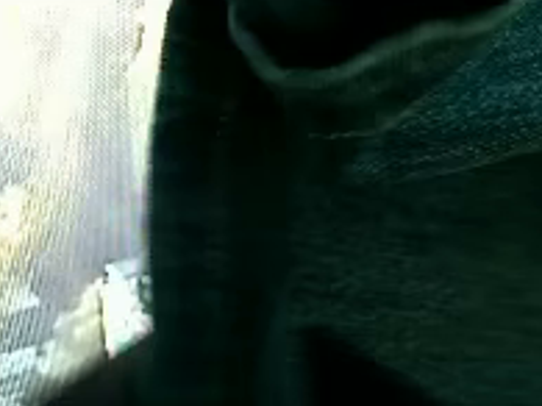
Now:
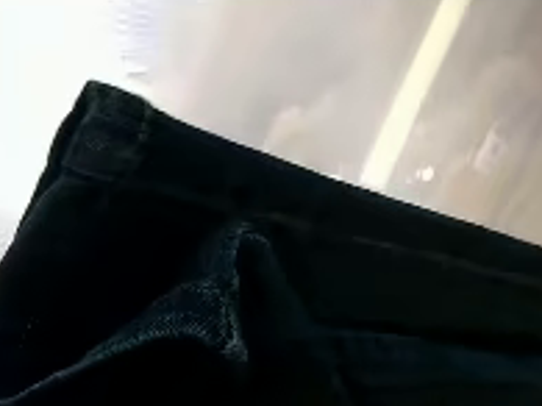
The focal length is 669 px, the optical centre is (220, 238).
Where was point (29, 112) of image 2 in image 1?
out of view
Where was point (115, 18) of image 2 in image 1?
out of view
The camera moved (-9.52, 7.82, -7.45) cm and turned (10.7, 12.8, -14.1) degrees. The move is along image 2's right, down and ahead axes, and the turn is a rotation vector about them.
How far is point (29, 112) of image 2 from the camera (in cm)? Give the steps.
Same point in image 1: out of view, so can't triangulate
Estimated depth ≈ 17.9 cm
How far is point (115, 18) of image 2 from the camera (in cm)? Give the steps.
Same point in image 1: out of view, so can't triangulate
Estimated depth ≈ 18.2 cm
